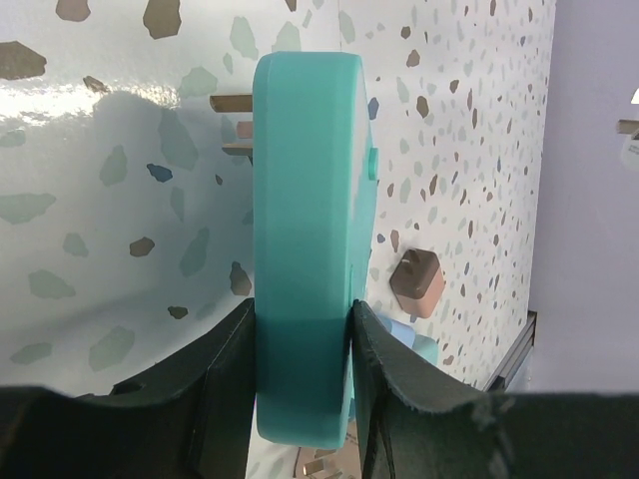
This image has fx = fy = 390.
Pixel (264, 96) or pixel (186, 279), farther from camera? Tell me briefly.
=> Pixel (186, 279), by depth.
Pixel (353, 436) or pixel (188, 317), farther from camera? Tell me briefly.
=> Pixel (353, 436), by depth.
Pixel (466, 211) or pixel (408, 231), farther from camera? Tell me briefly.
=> Pixel (466, 211), by depth.
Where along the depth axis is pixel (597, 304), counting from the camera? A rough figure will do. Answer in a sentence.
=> Pixel (597, 304) sits about 67 centimetres away.
